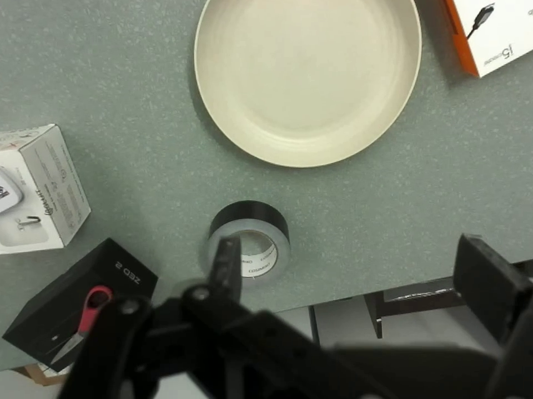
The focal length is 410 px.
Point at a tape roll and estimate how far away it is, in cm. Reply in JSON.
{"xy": [250, 219], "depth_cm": 53.1}
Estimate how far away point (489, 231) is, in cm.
60.4
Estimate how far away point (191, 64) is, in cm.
48.5
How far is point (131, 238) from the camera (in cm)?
60.7
